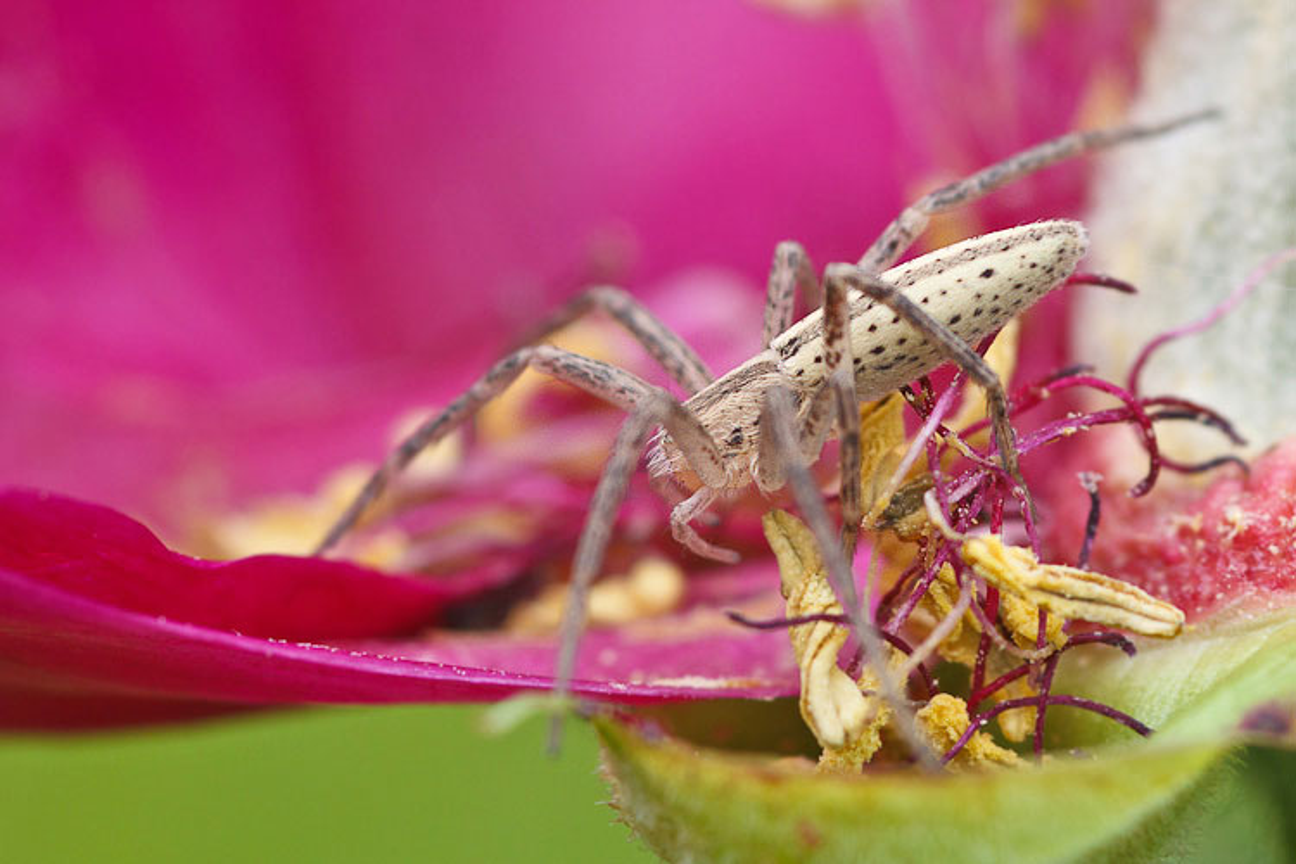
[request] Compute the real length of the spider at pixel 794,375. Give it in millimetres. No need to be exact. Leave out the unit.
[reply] 19
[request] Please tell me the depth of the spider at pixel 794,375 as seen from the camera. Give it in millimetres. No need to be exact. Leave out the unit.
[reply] 50
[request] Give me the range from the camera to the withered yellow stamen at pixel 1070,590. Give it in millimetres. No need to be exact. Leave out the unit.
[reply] 42
